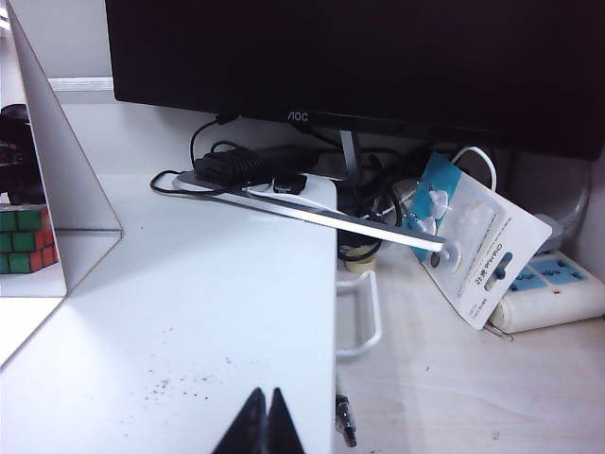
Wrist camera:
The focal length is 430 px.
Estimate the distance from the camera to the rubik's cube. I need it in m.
around 0.316 m
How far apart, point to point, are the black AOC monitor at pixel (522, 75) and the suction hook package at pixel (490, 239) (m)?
around 0.142 m
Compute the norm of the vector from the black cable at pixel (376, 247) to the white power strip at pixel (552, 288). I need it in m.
around 0.159 m
